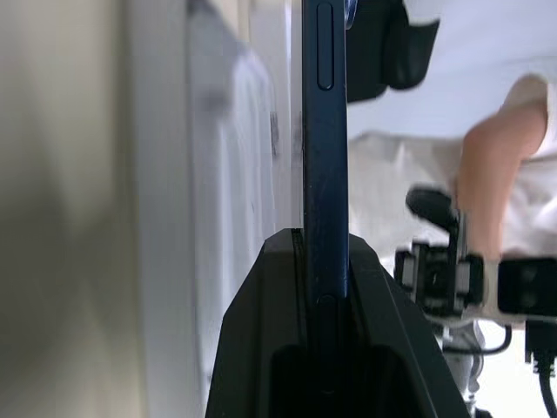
**What's the depth to the spot at pixel [505, 151] in millimetres? Roughly is fine.**
588 mm

**The spot at pixel [12, 102] closer than 30 mm to the lens?**
No

**Estimate the distance from the camera to the spot at pixel [61, 84]. I need it in millimetres. Roughly is fine.**
83 mm

**Does the spot at pixel [182, 126] or the spot at pixel [399, 161] sit farther from the camera?**
The spot at pixel [399, 161]

**Give the 3D distance separating the spot at pixel [399, 161] and the spot at pixel [182, 126]. I need it in millimetres. Roughly is fine.**
593 mm

**i need the depth for the spot at pixel [90, 104]
I need it in millimetres. Roughly is fine.**
91 mm

**So is the spot at pixel [204, 167] further from the camera than 80 mm, would you say?**
Yes

